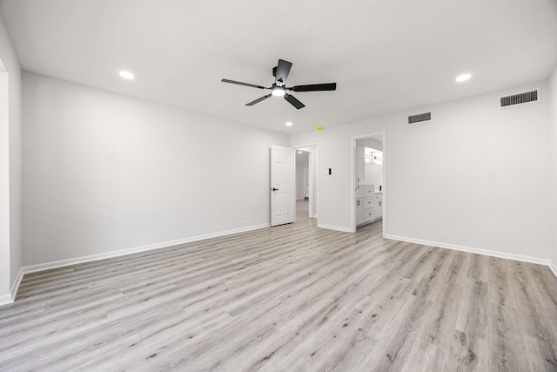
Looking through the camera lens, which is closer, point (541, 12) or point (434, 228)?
point (541, 12)

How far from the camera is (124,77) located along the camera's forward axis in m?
3.00

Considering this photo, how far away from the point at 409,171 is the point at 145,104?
5062 millimetres

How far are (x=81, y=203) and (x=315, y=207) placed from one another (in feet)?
20.3

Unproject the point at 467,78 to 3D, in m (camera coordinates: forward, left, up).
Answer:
(2.98, -2.62, 1.48)

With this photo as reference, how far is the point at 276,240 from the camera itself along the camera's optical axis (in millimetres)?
4348

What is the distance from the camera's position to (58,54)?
246 cm

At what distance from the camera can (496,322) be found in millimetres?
1778

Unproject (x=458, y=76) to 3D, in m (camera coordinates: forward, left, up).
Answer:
(2.90, -2.42, 1.48)

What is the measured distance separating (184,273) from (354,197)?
388 cm

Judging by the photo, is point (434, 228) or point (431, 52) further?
point (434, 228)

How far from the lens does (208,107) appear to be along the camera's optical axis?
13.6 ft

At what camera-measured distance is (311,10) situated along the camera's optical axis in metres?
1.82

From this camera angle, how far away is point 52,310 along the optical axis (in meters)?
1.98

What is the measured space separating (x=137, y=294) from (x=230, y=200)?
2851 mm

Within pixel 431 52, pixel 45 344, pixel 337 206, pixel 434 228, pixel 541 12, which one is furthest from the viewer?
pixel 337 206

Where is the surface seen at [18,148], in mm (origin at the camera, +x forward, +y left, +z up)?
(2570, 3102, 447)

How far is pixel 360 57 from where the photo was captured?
2477 millimetres

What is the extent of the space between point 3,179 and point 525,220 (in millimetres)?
6414

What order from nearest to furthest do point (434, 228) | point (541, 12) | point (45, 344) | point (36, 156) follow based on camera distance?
point (45, 344), point (541, 12), point (36, 156), point (434, 228)

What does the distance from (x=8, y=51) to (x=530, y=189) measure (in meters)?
6.62

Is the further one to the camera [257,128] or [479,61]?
[257,128]

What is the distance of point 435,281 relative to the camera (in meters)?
2.52
